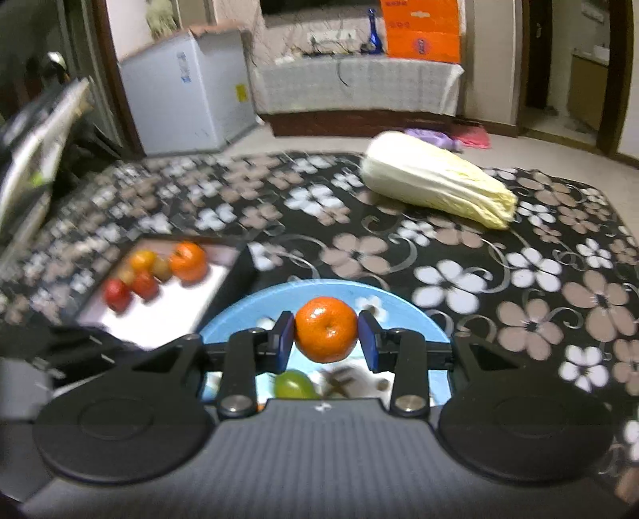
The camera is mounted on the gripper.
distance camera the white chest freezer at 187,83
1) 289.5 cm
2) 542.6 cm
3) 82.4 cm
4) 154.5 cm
4) 154.5 cm

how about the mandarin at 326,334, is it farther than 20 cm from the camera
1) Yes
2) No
2) No

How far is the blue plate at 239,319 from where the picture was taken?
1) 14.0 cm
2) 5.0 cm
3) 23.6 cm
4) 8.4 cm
3) 23.6 cm

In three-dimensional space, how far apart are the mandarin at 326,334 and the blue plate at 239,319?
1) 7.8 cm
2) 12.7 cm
2) 12.7 cm

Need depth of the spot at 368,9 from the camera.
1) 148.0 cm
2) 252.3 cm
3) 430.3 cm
1) 148.0 cm

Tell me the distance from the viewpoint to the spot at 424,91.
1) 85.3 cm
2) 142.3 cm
2) 142.3 cm

